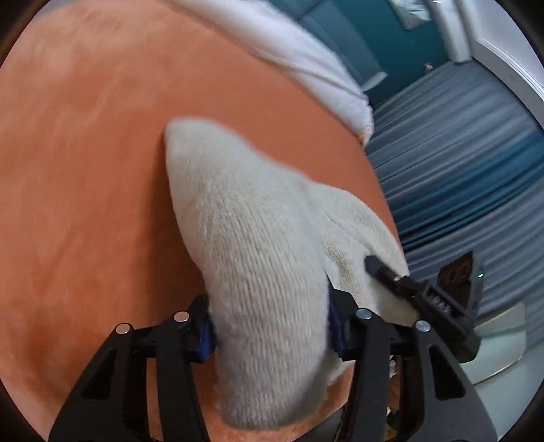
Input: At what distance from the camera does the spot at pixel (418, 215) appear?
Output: around 139.2 cm
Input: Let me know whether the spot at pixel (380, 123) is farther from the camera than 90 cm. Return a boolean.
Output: true
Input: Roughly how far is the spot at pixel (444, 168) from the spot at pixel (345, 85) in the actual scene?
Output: around 105.7 cm
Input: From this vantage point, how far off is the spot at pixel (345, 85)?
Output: around 102.4 cm
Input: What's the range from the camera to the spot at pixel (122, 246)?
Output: around 13.1 cm
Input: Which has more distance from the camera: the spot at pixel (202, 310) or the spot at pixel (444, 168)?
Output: the spot at pixel (444, 168)
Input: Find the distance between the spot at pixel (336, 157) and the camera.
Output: around 65.2 cm
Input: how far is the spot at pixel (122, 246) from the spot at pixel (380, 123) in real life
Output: around 237.7 cm
